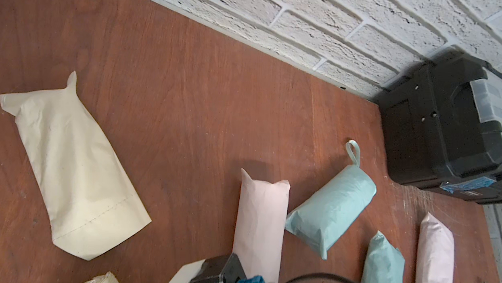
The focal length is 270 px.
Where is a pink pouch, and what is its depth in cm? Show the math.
Pixel: (258, 235)
Edge pixels: (236, 224), (284, 230)
Span in the image = √((284 − 236)² + (230 − 224)²) = 48 px
Actual span ≈ 6.1 cm
Distance from the camera = focal length × actual span ÷ span in the image = 270 × 6.1 ÷ 48 = 34.3 cm
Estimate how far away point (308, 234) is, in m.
0.373
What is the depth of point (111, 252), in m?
0.291
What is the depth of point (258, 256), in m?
0.323
